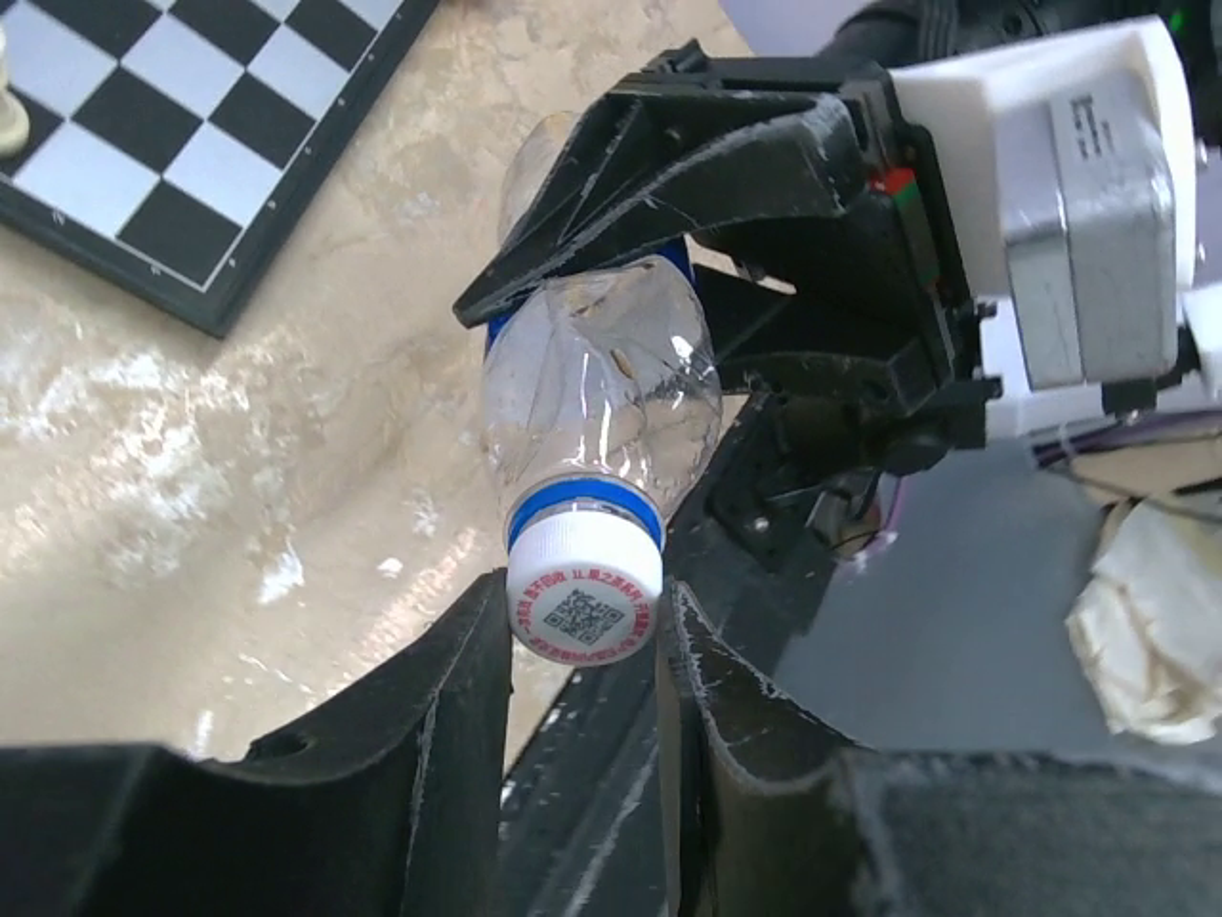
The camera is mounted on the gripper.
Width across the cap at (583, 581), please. About 27 mm
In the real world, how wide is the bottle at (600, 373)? About 53 mm
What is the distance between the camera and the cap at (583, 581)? About 132 mm
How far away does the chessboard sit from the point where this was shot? About 317 mm
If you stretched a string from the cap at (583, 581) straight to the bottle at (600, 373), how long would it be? About 50 mm
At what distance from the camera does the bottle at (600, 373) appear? About 161 mm
